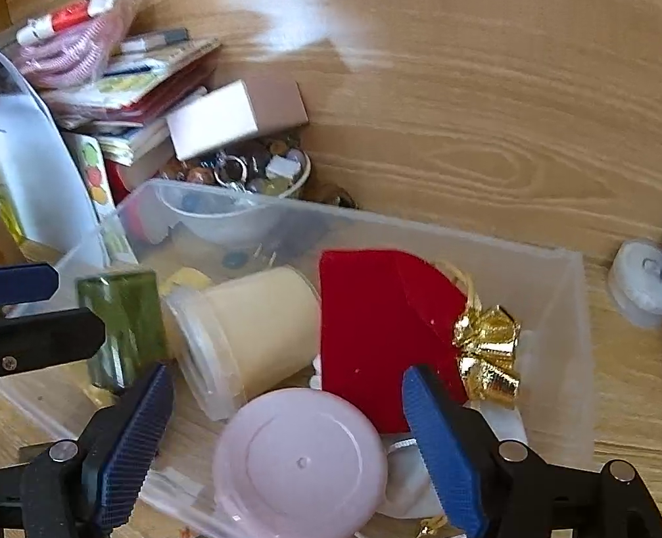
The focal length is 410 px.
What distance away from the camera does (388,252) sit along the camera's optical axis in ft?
0.536

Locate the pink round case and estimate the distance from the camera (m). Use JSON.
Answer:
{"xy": [302, 466], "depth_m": 0.127}

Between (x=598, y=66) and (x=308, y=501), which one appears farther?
(x=598, y=66)

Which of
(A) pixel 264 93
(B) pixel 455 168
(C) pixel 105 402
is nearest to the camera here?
(C) pixel 105 402

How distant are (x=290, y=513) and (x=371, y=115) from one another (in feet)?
0.838

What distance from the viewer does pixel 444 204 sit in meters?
0.304

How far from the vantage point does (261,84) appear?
0.239 meters

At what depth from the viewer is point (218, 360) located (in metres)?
0.158

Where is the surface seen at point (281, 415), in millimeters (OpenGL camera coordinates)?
(-17, -52, -138)

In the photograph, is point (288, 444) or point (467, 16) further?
point (467, 16)

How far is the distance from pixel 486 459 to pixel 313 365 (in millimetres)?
120

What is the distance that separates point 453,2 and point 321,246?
6.92 inches

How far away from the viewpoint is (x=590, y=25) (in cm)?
17.9

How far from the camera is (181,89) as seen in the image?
0.841 ft

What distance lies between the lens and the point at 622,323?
236 millimetres

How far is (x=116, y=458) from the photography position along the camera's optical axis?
0.223ft

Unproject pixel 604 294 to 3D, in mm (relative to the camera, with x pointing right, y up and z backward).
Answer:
(208, -19, -256)
